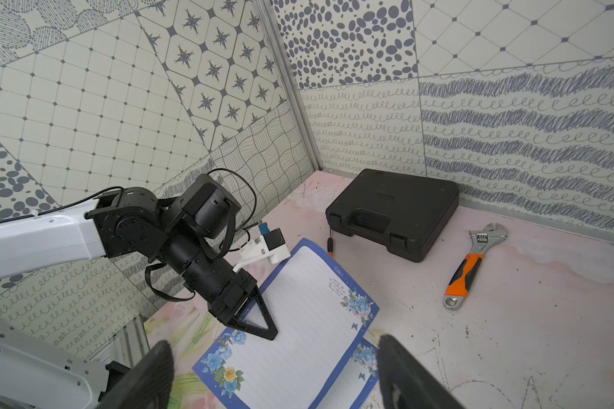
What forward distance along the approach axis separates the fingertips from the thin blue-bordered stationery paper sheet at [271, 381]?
16.1 centimeters.
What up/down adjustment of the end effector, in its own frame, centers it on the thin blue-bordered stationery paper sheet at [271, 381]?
28.2 centimeters down.
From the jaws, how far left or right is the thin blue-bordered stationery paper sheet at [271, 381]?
0.2 centimeters to the left.
